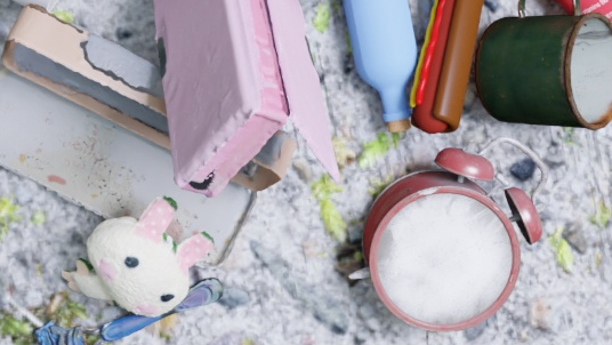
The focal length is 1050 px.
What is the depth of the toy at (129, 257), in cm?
74.3
